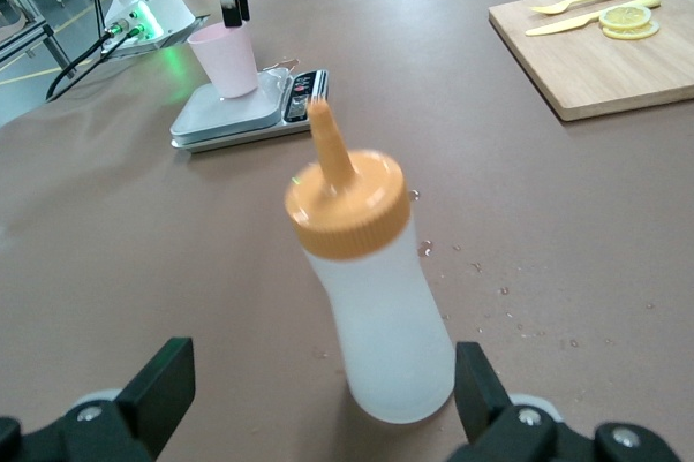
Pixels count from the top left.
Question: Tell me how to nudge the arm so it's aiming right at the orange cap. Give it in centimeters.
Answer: right 0.7 cm, then up 5.0 cm

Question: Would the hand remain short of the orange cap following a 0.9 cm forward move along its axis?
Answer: yep

